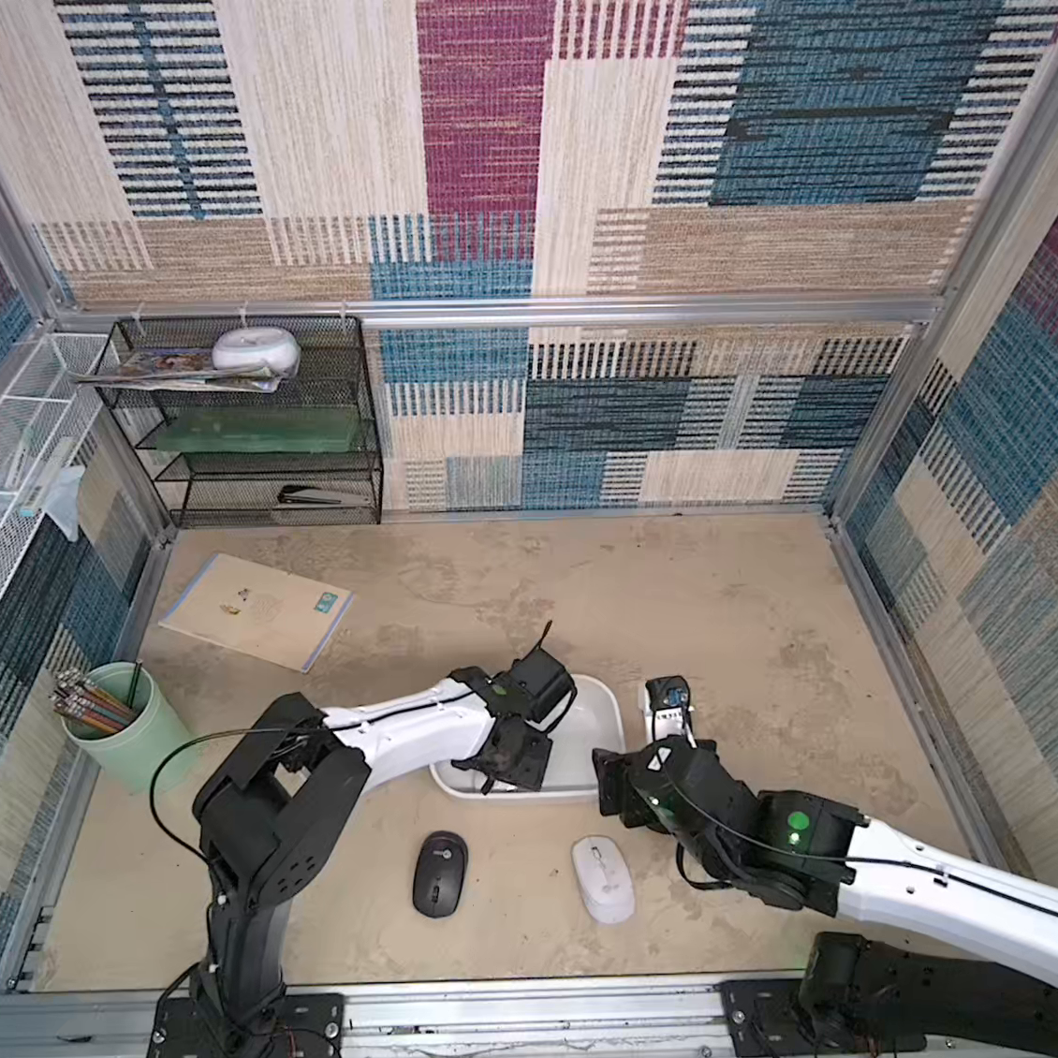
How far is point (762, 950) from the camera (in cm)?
80.3
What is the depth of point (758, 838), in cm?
56.8
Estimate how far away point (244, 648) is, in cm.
105.7
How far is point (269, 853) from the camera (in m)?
0.490
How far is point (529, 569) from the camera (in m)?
1.164
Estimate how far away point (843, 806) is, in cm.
54.7
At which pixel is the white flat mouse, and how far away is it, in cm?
(603, 877), 82.2 cm
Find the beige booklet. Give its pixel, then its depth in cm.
(259, 610), 110.2 cm
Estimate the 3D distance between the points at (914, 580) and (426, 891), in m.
0.844
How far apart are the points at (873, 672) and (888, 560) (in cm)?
21.3
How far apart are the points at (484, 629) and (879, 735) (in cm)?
56.8
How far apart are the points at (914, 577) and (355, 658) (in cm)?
84.6
